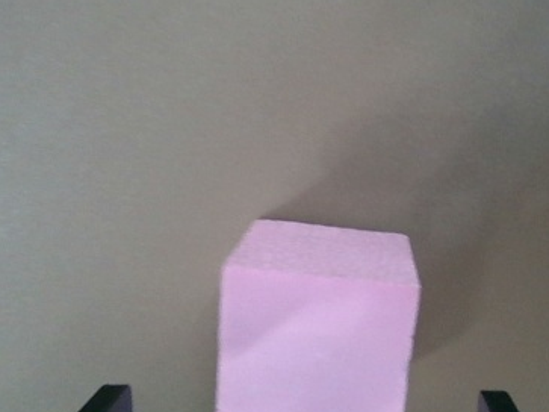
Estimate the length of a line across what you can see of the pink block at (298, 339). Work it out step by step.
Actual size ≈ 5.8 cm
Edge pixels: (219, 331), (410, 352)
Size in pixels = √((410 − 219)² + (352 − 331)²) = 192 px
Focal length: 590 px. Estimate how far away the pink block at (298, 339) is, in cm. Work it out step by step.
Depth = focal length × actual size ÷ size in pixels = 590 × 5.8 ÷ 192 = 17.8 cm
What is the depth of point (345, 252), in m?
0.200
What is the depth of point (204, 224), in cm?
23.0
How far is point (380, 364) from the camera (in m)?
0.178
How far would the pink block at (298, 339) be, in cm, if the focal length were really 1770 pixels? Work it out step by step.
Depth = focal length × actual size ÷ size in pixels = 1770 × 5.8 ÷ 192 = 53.5 cm
